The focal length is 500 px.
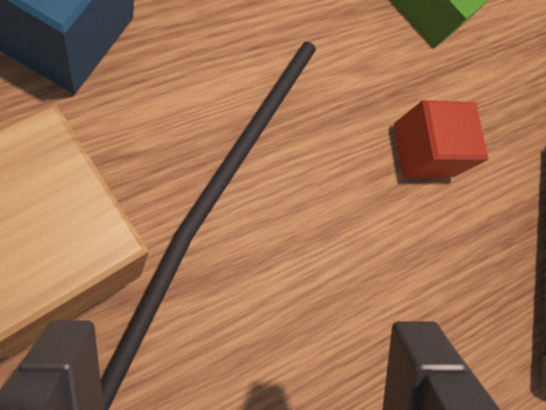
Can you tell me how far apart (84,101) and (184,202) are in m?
0.051

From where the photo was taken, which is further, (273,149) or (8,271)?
(273,149)

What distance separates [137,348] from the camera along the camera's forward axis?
0.152m

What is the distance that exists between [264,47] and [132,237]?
11.1 cm

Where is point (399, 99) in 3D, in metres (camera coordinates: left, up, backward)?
(-0.053, 0.044, -0.212)

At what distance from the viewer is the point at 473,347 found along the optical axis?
19.0cm

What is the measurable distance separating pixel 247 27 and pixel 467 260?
0.415 ft

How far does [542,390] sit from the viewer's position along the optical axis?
19.4 centimetres

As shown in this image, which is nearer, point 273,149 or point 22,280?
point 22,280

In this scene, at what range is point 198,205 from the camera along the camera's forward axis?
16.8cm

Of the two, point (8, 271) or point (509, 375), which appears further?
point (509, 375)

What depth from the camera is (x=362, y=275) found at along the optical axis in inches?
7.29

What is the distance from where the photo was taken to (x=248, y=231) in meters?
0.177

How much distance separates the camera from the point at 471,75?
0.227m

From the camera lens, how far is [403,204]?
0.651ft

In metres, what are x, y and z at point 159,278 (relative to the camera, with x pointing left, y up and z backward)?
(0.037, -0.024, -0.158)

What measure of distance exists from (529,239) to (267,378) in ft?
0.406
